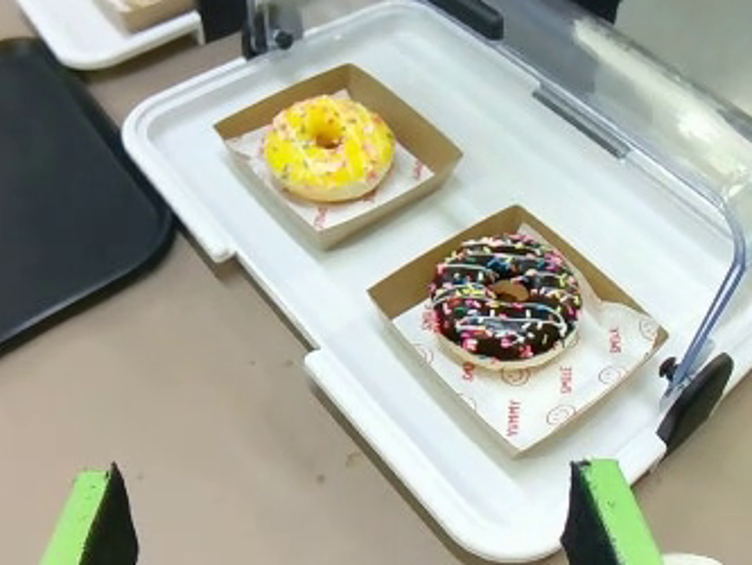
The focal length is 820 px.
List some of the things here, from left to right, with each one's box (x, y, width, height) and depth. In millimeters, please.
- yellow donut: [264, 95, 131, 108]; 606 mm
- brown cardboard box: [370, 206, 296, 248]; 465 mm
- chocolate sprinkle donut: [429, 233, 154, 133]; 498 mm

